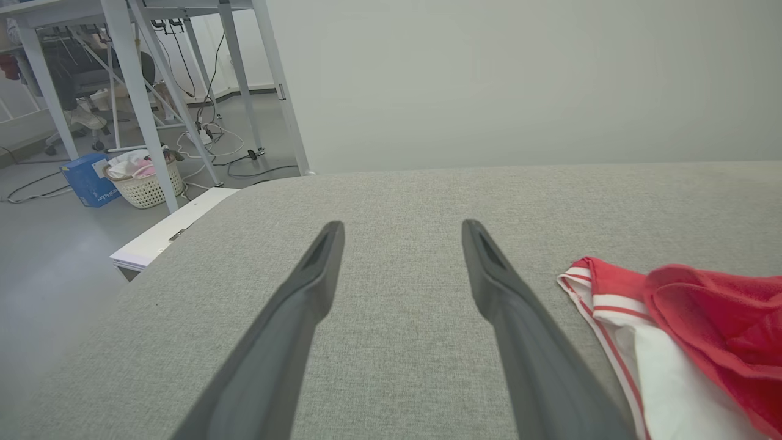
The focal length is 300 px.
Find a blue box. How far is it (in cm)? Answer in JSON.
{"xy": [96, 190], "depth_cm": 128.4}
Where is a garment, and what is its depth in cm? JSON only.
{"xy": [682, 408], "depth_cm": 14.7}
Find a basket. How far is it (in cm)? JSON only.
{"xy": [139, 190], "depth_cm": 118.6}
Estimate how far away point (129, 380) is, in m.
0.21
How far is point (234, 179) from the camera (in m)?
1.40
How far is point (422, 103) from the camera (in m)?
0.62
